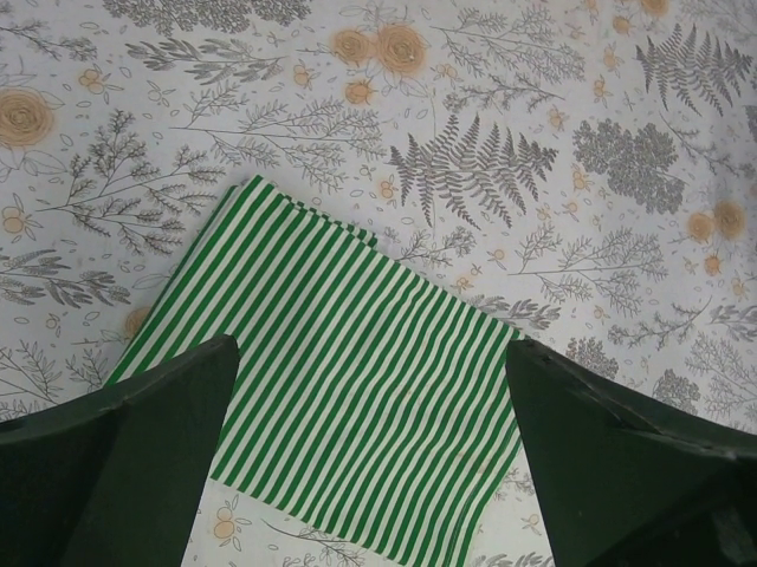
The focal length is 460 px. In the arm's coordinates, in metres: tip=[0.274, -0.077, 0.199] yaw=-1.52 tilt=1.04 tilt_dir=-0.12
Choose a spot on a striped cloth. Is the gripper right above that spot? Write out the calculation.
Striped cloth: pixel (369, 425)
Spot straight below the gripper: (302, 350)
Error right in the picture ≈ 0.049 m
Error up in the picture ≈ -0.054 m
Picture right, in the arm's axes = (cos(yaw), sin(yaw)) = (cos(-1.52), sin(-1.52)) = (0.051, -0.999)
Picture up, in the arm's axes = (-sin(yaw), cos(yaw)) = (0.999, 0.051)
Move = error right × picture right + error up × picture up = 0.049 × (0.051, -0.999) + (-0.054) × (0.999, 0.051) = (-0.051, -0.052) m
Goal = tip + move = (0.274, -0.077) + (-0.051, -0.052) = (0.223, -0.129) m
Distance to move = √((-0.051)² + (-0.052)²) = 0.073 m
Lined up (within 0.02 m)? 0.073 ≥ 0.02, so no
